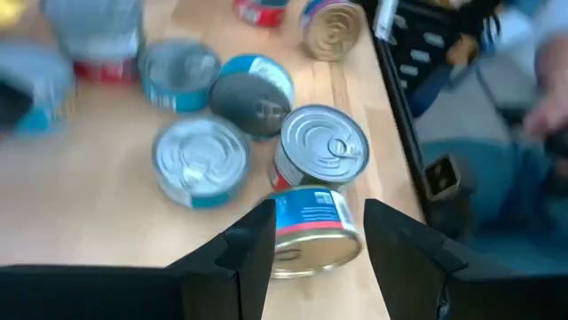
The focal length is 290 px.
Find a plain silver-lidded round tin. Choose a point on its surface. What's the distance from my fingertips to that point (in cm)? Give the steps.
Where the fingertips would meet: pixel (313, 212), depth ≈ 11.0 cm
Plain silver-lidded round tin: pixel (201, 151), depth ≈ 26.1 cm
Ahead = object depth − fingertip depth = 26.1 − 11.0 = 15.1 cm
Right of the fingertips ≈ -8.7 cm
Down from the fingertips ≈ -2.9 cm
Total distance = √(ahead² + right² + down²) = √(15.1² + (-8.7)² + (-2.9)²) = 17.7 cm
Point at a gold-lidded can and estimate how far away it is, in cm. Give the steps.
Position in the image: (332, 18)
Edges: (303, 30), (360, 30)
Size in the image = 360 − 303 = 57 px
True size ≈ 8.4 cm
Distance = focal length × true size / size in the image = 290 × 8.4 / 57 = 42.7 cm
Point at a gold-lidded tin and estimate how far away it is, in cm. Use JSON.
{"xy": [318, 243], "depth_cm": 19.7}
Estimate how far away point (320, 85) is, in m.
0.41
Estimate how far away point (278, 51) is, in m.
0.42
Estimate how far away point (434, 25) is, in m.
0.62
